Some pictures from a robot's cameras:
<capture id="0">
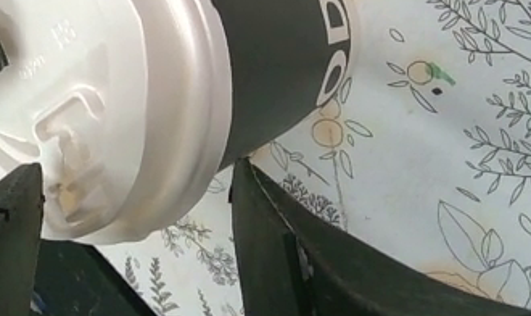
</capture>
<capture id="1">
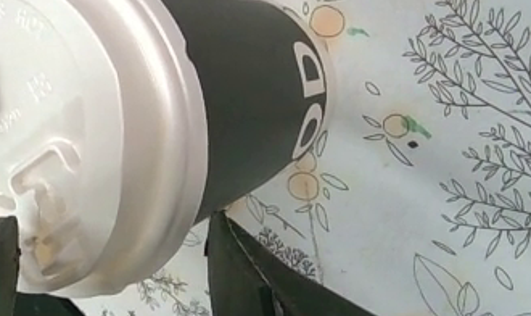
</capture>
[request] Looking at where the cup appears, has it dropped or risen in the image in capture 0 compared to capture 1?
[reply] Risen.
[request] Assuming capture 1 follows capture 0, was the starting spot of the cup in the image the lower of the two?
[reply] No.
